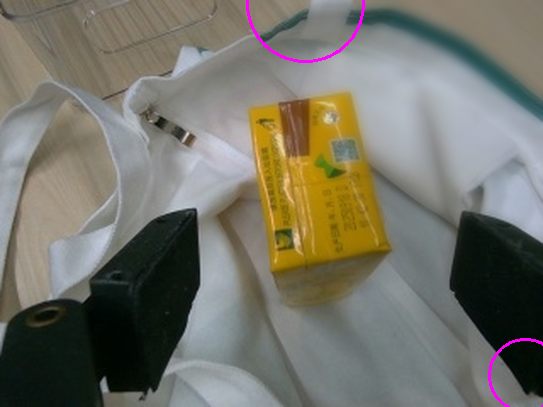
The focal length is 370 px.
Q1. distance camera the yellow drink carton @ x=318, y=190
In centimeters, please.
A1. 13

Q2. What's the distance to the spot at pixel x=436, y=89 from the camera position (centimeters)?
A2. 22

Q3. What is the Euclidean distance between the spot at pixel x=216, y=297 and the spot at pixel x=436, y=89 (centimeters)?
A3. 18

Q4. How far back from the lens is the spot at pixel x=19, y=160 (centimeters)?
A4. 24

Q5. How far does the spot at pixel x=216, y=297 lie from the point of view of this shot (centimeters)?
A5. 20

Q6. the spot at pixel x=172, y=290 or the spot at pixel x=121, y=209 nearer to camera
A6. spot at pixel x=172, y=290

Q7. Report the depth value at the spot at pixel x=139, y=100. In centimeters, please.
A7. 21

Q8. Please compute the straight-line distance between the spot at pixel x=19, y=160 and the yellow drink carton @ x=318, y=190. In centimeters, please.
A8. 22

